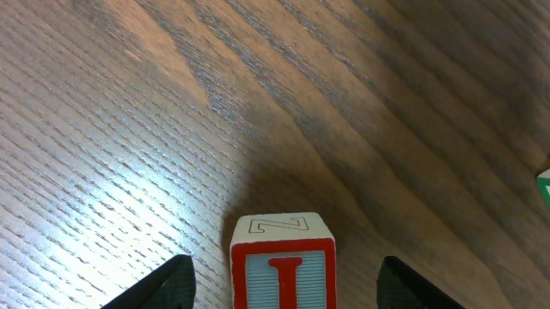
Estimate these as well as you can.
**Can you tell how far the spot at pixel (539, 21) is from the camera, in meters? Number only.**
0.116

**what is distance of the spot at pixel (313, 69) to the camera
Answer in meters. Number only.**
0.114

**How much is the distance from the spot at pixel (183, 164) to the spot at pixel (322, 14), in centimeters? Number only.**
7.4

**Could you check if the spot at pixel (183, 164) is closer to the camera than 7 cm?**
no

